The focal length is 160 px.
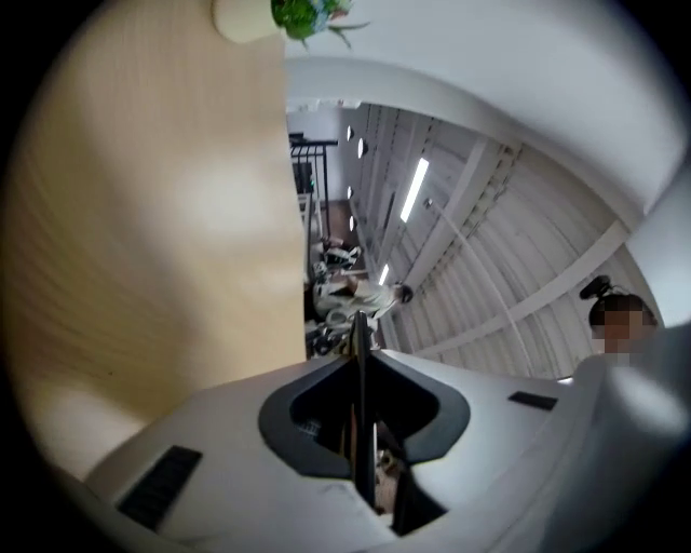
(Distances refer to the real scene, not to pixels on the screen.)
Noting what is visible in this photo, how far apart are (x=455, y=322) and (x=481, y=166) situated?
95.70 inches

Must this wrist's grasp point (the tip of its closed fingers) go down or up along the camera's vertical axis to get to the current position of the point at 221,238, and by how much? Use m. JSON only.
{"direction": "up", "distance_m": 0.101}

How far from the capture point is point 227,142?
0.564 feet

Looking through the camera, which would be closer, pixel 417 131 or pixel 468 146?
pixel 468 146

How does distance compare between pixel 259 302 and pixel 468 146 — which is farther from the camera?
pixel 468 146

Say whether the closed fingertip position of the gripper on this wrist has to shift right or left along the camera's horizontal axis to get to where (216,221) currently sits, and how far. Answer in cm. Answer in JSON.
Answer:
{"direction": "left", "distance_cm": 19.8}

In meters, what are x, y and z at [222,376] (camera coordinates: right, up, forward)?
(-0.168, -0.131, 0.149)

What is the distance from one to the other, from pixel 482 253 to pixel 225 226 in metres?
2.655

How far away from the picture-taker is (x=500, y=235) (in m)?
1.649

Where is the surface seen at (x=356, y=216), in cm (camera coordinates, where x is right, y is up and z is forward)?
(-1.5, 171.8, 491.1)

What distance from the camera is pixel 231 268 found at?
213 mm

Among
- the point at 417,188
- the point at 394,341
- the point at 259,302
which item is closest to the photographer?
the point at 259,302

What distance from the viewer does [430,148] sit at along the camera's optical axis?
2.593m

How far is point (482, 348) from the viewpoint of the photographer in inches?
76.20

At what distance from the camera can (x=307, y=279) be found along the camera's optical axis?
1.166 metres

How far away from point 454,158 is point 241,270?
3171 millimetres

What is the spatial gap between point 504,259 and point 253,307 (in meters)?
2.457

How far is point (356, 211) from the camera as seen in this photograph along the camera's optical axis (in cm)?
491.5

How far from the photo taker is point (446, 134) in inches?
82.61

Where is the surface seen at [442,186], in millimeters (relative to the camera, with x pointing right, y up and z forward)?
(1515, 1532, 2536)

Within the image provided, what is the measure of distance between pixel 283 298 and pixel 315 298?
767 millimetres

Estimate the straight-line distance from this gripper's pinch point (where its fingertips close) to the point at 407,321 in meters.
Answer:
4.378

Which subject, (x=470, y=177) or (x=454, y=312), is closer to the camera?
(x=470, y=177)

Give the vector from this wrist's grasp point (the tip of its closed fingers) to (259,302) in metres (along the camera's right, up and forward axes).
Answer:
(-0.209, -0.011, 0.193)

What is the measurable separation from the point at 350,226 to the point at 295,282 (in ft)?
14.478

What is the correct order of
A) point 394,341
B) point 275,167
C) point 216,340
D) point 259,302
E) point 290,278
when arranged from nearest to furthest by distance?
1. point 216,340
2. point 259,302
3. point 275,167
4. point 290,278
5. point 394,341

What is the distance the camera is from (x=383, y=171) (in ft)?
13.816
